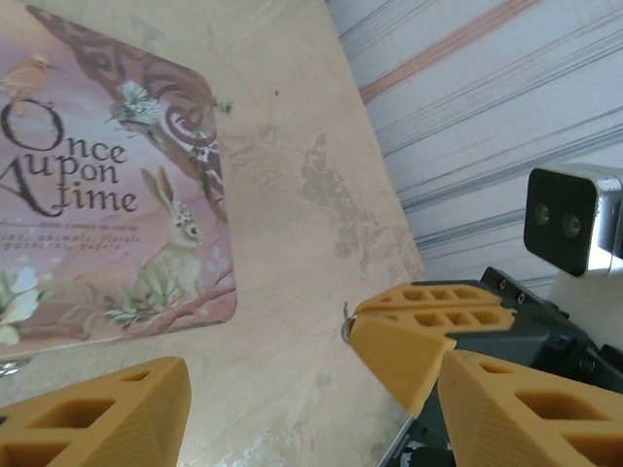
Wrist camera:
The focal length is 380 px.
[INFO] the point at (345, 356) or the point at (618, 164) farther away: The point at (618, 164)
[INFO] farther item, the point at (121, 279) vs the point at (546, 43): The point at (546, 43)
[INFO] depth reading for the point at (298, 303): 404 mm
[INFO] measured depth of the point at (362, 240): 529 mm
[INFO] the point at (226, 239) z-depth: 251 mm
